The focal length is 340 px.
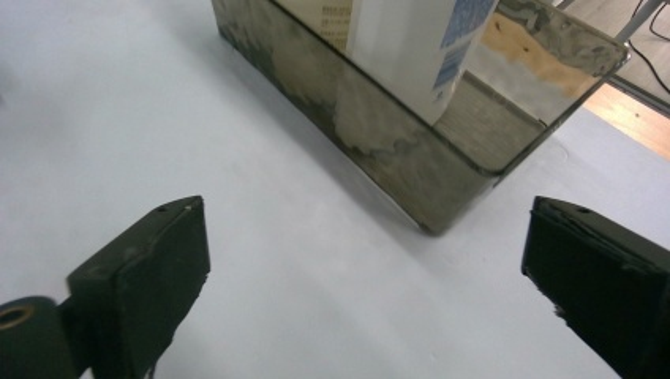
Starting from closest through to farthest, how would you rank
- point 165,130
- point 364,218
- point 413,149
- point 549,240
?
1. point 549,240
2. point 413,149
3. point 364,218
4. point 165,130

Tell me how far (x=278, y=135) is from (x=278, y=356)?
146mm

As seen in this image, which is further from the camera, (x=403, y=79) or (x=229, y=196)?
(x=229, y=196)

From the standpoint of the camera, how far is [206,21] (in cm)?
31.0

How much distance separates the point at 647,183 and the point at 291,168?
0.27m

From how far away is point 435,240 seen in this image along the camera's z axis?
21.8cm

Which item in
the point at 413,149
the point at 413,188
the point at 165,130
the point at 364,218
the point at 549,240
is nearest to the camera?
the point at 549,240

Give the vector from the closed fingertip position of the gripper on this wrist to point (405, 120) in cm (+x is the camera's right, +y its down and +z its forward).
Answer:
(2.7, -4.1, 6.0)

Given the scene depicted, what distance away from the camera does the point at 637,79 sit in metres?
1.30

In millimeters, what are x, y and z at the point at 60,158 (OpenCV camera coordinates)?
(-183, -20, 227)

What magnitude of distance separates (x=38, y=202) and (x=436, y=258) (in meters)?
0.25

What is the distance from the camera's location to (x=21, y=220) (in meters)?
0.20

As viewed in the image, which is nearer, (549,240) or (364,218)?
(549,240)

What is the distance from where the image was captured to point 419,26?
0.547 ft

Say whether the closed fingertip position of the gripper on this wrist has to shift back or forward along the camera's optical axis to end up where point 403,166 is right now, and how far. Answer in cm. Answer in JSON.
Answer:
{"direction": "forward", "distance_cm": 8.4}

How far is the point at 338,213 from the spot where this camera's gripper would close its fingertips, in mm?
111

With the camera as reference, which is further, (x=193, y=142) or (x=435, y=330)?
(x=193, y=142)

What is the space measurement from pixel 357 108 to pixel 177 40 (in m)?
0.20

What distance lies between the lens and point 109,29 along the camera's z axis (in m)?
0.29

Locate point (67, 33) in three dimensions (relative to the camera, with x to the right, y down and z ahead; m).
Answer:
(-0.226, -0.131, 0.288)

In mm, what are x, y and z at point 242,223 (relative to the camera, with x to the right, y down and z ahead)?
(-57, 21, 214)

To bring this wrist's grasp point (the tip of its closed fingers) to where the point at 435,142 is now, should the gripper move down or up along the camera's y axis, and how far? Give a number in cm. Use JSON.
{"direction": "up", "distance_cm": 2.9}

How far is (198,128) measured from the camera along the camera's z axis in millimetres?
249

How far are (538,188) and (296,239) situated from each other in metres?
0.18

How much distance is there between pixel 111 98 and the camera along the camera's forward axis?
0.26 meters

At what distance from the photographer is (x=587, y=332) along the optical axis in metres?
0.07

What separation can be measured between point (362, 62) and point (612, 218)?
205 millimetres
